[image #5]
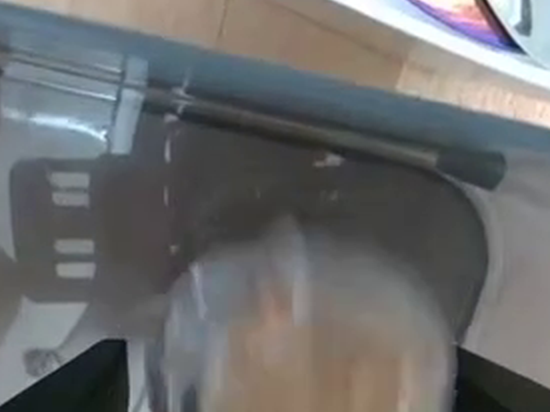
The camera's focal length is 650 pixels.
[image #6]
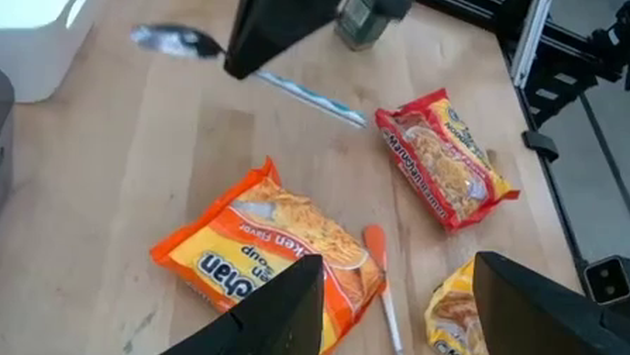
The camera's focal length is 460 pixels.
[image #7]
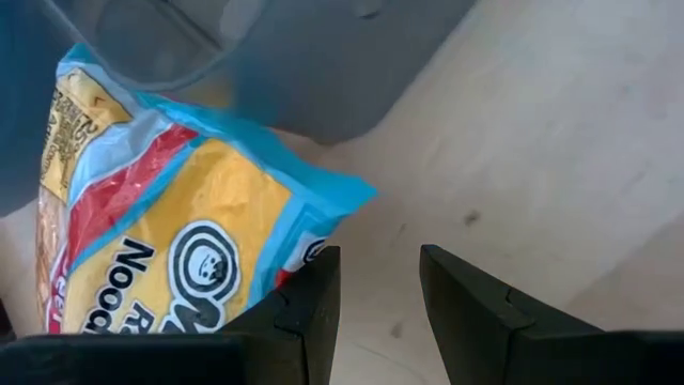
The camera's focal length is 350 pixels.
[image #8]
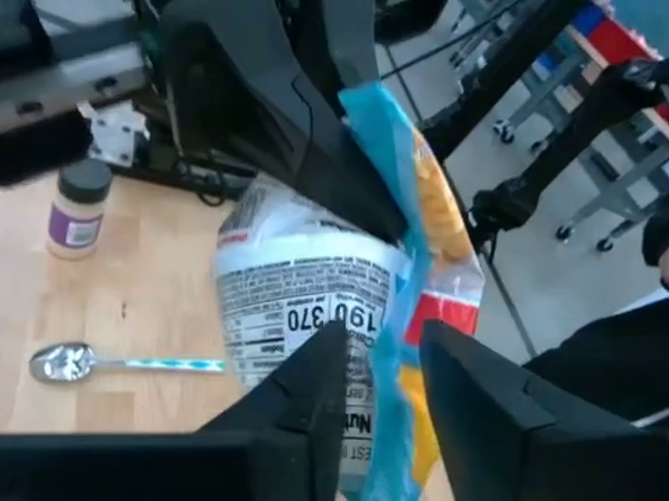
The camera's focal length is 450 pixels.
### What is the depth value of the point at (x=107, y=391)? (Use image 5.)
8.6 centimeters

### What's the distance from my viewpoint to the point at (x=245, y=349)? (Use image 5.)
7.7 centimeters

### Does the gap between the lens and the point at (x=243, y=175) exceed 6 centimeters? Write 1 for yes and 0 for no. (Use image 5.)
1

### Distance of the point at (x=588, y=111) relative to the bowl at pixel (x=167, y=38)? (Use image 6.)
275.5 centimeters

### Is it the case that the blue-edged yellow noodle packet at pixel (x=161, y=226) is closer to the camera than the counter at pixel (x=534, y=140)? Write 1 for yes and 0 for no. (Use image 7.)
1

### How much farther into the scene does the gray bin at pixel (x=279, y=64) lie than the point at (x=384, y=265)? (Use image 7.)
2.2 centimeters

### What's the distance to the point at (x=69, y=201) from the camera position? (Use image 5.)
12.9 centimeters

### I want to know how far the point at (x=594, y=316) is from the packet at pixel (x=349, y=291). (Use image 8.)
333.3 centimeters

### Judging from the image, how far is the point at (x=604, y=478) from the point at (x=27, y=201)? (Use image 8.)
57.9 centimeters

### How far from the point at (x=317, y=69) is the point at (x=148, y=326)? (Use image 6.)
30.7 centimeters

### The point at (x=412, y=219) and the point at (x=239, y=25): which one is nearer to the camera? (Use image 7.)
the point at (x=412, y=219)

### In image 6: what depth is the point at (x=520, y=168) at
54.2 centimeters

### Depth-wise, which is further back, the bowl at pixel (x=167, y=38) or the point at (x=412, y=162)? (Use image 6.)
the point at (x=412, y=162)

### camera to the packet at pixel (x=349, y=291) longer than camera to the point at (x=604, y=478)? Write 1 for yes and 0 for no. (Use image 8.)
1

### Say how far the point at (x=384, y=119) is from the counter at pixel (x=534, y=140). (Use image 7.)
4.9 centimeters

